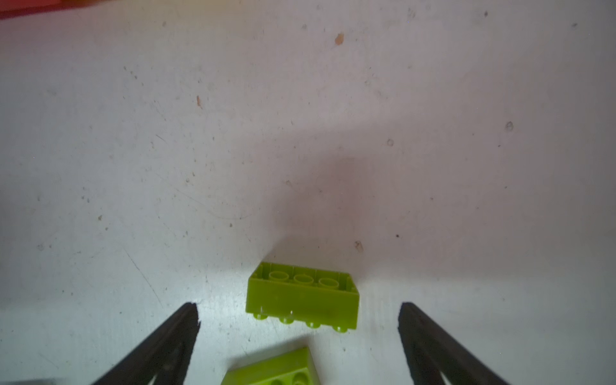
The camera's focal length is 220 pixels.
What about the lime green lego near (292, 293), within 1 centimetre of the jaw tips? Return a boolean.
false
